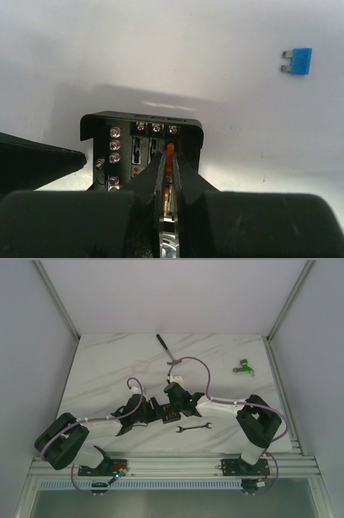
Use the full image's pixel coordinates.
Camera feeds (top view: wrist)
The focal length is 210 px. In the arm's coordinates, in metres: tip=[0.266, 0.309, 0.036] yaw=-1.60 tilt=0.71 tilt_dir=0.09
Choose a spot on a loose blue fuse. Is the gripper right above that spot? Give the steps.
Loose blue fuse: pixel (298, 61)
Where the gripper would land: (170, 146)
Error right in the image ~ 0.094 m
Error up in the image ~ 0.066 m
Image right, in the arm's axes = (cos(yaw), sin(yaw)) = (cos(-1.60), sin(-1.60)) = (-0.029, -1.000)
Image up, in the arm's axes = (-sin(yaw), cos(yaw)) = (1.000, -0.029)
Move = error right * image right + error up * image up = 0.094 * (-0.029, -1.000) + 0.066 * (1.000, -0.029) = (0.063, -0.096) m
Target = tip + move = (0.266, 0.309) + (0.063, -0.096) = (0.329, 0.213) m
Distance to move = sqrt(0.063**2 + (-0.096)**2) = 0.115 m
Lined up (within 0.02 m)? 0.115 >= 0.02, so no
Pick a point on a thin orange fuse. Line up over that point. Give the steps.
Thin orange fuse: pixel (171, 146)
Where the gripper would land: (170, 146)
Error right in the image ~ 0.005 m
Error up in the image ~ 0.007 m
Image right, in the arm's axes = (cos(yaw), sin(yaw)) = (cos(-1.60), sin(-1.60)) = (-0.029, -1.000)
Image up, in the arm's axes = (-sin(yaw), cos(yaw)) = (1.000, -0.029)
Move = error right * image right + error up * image up = 0.005 * (-0.029, -1.000) + 0.007 * (1.000, -0.029) = (0.007, -0.005) m
Target = tip + move = (0.266, 0.309) + (0.007, -0.005) = (0.273, 0.304) m
Distance to move = sqrt(0.007**2 + (-0.005)**2) = 0.009 m
Already lined up (within 0.02 m)? 0.009 < 0.02, so yes
